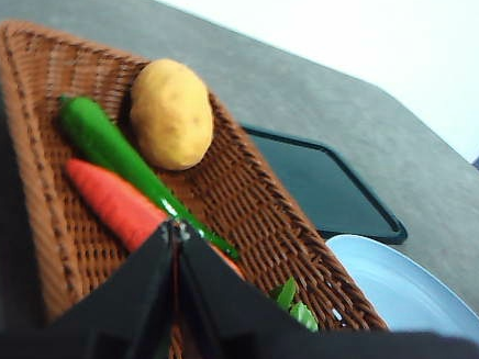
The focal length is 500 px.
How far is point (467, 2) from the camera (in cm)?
108.9
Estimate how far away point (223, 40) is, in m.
0.82
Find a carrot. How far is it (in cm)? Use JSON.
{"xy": [114, 202], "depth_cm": 29.6}
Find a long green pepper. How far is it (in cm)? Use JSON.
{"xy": [107, 147], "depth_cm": 33.8}
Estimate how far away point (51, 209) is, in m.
0.22
